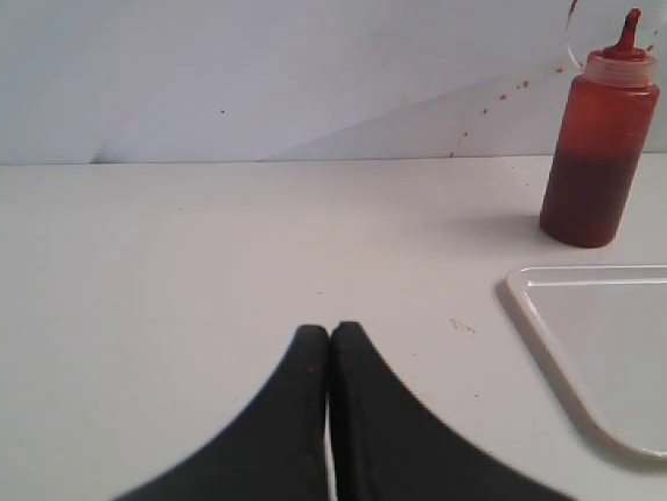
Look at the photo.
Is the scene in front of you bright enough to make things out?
Yes, the scene is lit well enough to see the objects and the pale surface clearly.
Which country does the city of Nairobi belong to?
Nairobi is in Kenya.
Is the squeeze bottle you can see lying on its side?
No, it's standing upright.
i need the depth for the bottle at column 597, row 166
Use a full sentence.
The depth of the bottle at column 597, row 166 is 50.2 cm.
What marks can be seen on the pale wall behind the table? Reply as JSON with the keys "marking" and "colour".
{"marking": "small scattered specks", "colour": "reddish"}
